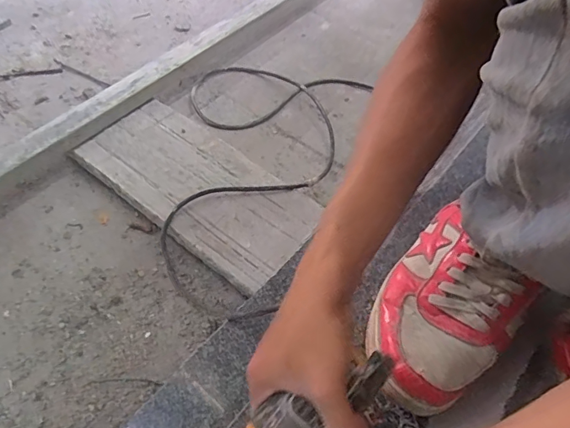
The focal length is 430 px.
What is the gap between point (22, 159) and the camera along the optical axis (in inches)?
19.50

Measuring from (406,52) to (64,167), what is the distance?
459mm

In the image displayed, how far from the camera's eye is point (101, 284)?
0.476 m

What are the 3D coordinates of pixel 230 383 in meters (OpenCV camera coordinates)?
(-0.051, 0.156, 0.385)

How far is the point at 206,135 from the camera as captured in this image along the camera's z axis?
59.5 centimetres

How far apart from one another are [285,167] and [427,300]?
281 mm

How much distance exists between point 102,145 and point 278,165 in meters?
0.246

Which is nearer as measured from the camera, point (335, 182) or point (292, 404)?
point (292, 404)

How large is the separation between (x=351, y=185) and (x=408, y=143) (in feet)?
0.167

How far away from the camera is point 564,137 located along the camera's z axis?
17.3cm

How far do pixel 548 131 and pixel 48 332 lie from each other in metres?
0.468

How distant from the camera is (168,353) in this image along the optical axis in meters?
0.441

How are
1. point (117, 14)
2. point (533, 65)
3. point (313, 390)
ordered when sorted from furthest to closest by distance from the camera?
1. point (117, 14)
2. point (313, 390)
3. point (533, 65)

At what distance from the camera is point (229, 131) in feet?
2.084

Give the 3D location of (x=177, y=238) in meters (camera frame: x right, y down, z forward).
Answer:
(-0.130, 0.030, 0.503)

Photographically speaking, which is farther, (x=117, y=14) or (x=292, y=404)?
(x=117, y=14)

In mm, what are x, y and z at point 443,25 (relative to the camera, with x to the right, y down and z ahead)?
(110, -134, 325)

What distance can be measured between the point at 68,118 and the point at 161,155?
134mm

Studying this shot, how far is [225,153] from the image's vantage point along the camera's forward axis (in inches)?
22.69

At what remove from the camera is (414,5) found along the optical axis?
36.22 inches

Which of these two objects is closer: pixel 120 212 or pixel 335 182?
pixel 120 212

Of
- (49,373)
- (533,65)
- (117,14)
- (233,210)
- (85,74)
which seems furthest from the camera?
(117,14)

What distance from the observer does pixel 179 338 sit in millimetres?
452
